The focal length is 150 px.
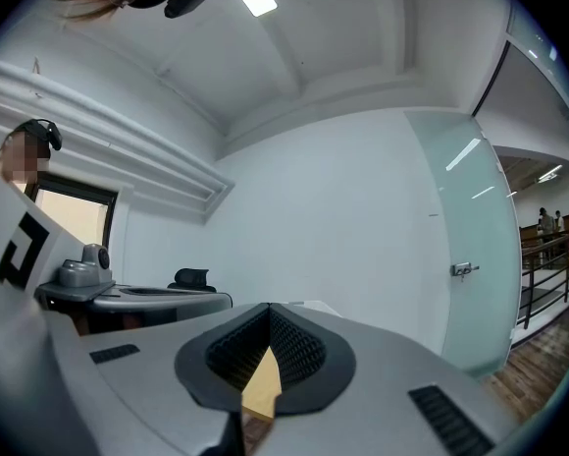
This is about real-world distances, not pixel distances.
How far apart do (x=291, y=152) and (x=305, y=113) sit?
0.694 metres

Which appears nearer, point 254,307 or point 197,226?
point 254,307

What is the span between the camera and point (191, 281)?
1079mm

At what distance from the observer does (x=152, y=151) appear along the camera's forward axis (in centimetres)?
88.9

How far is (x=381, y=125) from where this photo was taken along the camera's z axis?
109.9cm

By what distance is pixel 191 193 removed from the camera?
5.050 ft

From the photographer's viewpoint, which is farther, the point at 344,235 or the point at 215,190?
the point at 215,190

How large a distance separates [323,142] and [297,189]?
0.528 meters

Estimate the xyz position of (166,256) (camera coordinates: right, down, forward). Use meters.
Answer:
(-1.176, 0.282, 1.219)

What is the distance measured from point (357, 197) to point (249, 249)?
1.053 m

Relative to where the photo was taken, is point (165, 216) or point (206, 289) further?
point (165, 216)

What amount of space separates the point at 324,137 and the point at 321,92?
887mm

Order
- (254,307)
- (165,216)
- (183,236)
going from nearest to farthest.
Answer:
(254,307), (165,216), (183,236)

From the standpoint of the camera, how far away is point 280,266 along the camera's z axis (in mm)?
1257

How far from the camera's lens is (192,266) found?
4.877 ft

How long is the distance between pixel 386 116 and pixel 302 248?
1.479m

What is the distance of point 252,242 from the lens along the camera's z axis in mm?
1392

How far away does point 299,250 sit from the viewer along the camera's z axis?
1.219 metres

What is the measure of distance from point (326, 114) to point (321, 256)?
157.7 centimetres

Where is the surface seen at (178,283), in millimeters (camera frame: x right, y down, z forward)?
(-912, 483, 1060)

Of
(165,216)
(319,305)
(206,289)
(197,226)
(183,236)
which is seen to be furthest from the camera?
(197,226)

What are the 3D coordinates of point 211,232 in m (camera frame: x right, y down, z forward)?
(-0.849, 0.052, 1.609)

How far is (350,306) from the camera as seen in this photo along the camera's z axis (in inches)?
39.64
